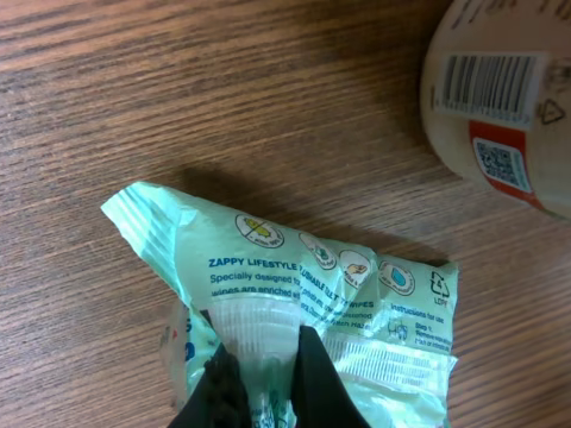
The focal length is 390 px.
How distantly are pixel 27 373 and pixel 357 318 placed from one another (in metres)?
0.108

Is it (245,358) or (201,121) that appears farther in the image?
(201,121)

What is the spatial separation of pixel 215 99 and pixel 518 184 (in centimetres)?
7.9

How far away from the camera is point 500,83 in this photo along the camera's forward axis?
8.5 cm

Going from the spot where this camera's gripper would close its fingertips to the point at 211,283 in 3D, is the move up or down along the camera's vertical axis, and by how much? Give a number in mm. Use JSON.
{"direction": "up", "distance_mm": 18}

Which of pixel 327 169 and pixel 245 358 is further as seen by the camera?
pixel 327 169

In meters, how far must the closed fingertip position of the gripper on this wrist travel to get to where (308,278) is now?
0.020

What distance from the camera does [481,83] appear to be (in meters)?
0.091

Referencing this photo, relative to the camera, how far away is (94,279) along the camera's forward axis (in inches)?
4.60

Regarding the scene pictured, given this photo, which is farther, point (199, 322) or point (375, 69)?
point (375, 69)

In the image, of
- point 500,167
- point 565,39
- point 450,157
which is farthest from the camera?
point 450,157

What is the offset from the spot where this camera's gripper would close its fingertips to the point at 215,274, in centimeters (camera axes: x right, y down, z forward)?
(-1.2, -2.0, -0.7)

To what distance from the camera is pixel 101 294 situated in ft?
0.391

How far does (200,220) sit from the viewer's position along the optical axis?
0.095m

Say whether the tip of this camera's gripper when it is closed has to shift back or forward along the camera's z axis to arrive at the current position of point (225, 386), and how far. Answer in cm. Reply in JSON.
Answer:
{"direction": "back", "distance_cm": 2.8}

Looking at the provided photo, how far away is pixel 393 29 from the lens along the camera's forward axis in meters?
0.112

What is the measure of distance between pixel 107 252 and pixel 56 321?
29mm

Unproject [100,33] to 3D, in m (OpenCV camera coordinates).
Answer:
(-0.046, -0.045, 0.095)

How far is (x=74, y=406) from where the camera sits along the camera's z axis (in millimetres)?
131

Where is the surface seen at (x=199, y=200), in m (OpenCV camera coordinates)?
(-0.022, -0.004, 0.100)

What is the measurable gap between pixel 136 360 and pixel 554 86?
0.139 meters

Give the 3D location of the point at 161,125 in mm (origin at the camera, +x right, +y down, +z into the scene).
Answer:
(-35, -25, 106)

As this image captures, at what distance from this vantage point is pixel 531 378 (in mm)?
197

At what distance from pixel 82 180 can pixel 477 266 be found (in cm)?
14.7

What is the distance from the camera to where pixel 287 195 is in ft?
0.403

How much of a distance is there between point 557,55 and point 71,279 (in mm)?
133

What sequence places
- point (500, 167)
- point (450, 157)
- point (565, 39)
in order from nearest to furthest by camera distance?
point (565, 39)
point (500, 167)
point (450, 157)
